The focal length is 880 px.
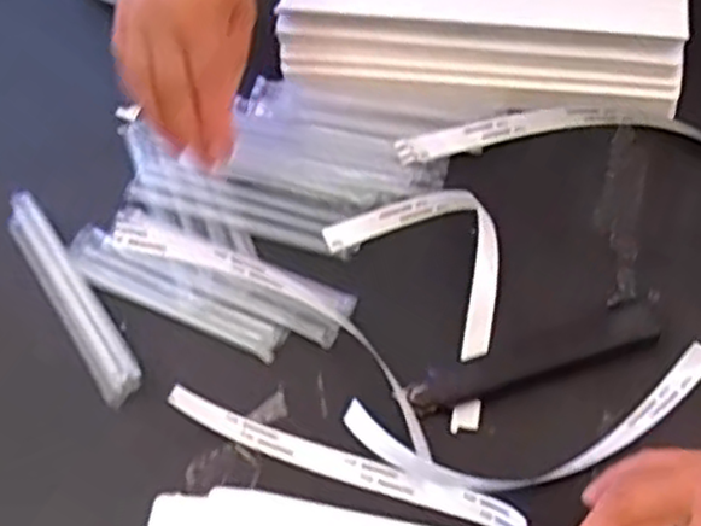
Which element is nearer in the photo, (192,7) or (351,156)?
(192,7)

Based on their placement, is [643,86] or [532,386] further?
[643,86]

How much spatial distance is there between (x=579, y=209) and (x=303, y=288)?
7.27 inches

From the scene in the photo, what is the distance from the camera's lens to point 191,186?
1.939ft

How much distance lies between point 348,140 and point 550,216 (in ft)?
0.466

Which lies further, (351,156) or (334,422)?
(351,156)

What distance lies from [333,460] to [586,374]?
0.157m

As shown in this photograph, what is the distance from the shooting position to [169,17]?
1.706 feet

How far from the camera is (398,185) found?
57.2cm

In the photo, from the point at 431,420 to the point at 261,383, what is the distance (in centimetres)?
10.5

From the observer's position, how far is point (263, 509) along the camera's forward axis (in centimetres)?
46.1

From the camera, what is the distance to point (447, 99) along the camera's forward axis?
1.933 ft

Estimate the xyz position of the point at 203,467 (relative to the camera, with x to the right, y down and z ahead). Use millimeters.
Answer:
(-84, 118, 516)

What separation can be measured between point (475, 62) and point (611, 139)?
105 mm

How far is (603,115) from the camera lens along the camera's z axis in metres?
0.584

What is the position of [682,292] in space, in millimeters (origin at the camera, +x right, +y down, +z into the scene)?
(204, 18, 524)

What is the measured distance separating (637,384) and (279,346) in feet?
0.706

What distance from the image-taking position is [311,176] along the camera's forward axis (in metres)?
0.583

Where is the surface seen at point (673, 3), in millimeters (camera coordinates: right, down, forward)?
(220, -177, 590)

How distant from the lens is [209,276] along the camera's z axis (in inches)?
22.12

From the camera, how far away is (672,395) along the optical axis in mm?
485
